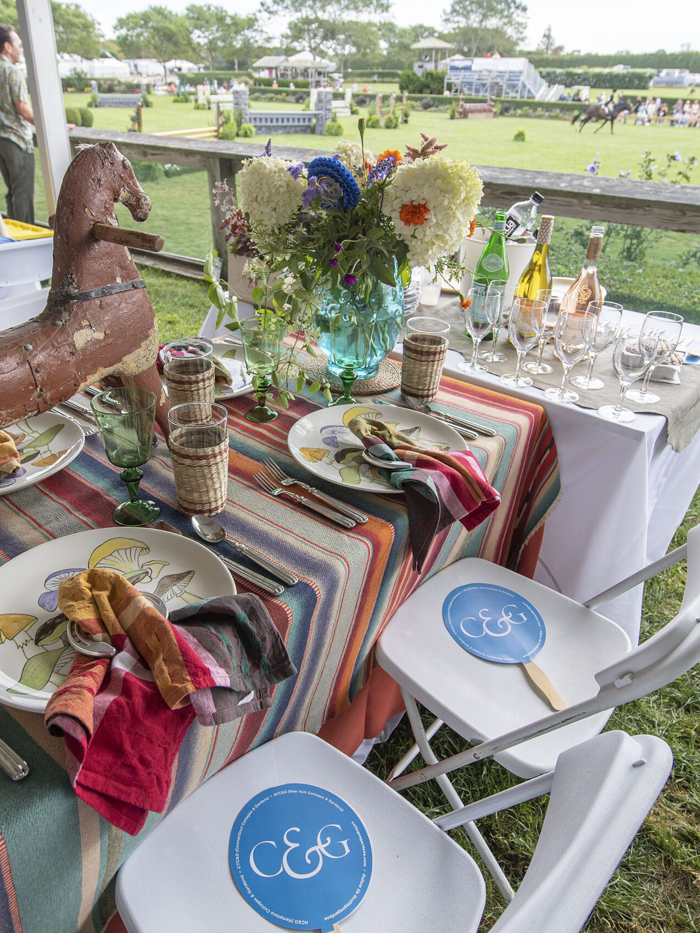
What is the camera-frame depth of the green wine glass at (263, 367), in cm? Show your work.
Edge pixels: (261, 313), (261, 422)
Actual size across the line of sight ≈ 20.7 cm
Apparent size = 422 − 313 = 109 px
Focal length ≈ 660 px
Distance = focal length × actual size / apparent size = 660 × 20.7 / 109 = 125.3 cm
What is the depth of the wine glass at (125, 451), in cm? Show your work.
Edge pixels: (124, 386), (127, 525)
Actual size across the line of sight ≈ 19.6 cm
Apparent size = √((127 − 124)² + (525 − 386)²) = 139 px
Distance = focal length × actual size / apparent size = 660 × 19.6 / 139 = 93.1 cm
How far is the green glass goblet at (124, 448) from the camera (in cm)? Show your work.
Edge pixels: (124, 387), (125, 526)
Actual size across the line of sight ≈ 19.6 cm
Apparent size = √((125 − 124)² + (526 − 387)²) = 139 px
Distance = focal length × actual size / apparent size = 660 × 19.6 / 139 = 93.1 cm
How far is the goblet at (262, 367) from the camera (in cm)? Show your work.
Edge pixels: (264, 313), (254, 421)
Actual size across the line of sight ≈ 20.4 cm
Apparent size = √((264 − 254)² + (421 − 313)²) = 108 px
Distance = focal length × actual size / apparent size = 660 × 20.4 / 108 = 124.7 cm
